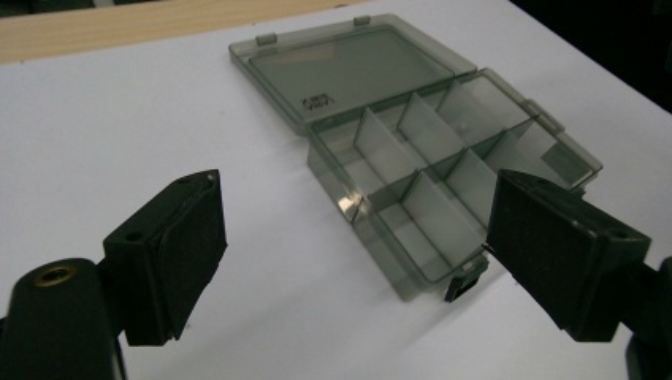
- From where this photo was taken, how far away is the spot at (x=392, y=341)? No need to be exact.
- Seen from the camera, the spot at (x=392, y=341) lies at a depth of 21cm.
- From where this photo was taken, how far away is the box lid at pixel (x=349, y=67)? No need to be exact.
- Seen from the camera, the box lid at pixel (x=349, y=67) lies at a depth of 34cm.
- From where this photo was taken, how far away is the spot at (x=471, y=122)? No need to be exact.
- Seen from the camera, the spot at (x=471, y=122) lies at a depth of 30cm.
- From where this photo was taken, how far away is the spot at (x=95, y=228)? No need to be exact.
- Seen from the camera, the spot at (x=95, y=228) lies at a depth of 21cm.
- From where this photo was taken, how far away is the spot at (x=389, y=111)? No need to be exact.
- Seen from the camera, the spot at (x=389, y=111) lies at a depth of 28cm.
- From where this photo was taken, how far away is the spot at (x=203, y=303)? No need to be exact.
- Seen from the camera, the spot at (x=203, y=303) lies at a depth of 20cm.
